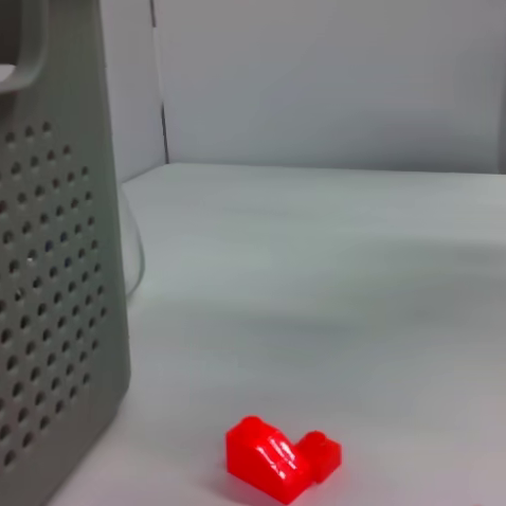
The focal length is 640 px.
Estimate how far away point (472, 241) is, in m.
0.502
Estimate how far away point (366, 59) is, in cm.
71.9
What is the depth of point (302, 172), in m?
0.751
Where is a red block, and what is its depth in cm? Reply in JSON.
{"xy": [261, 457], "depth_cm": 25.0}
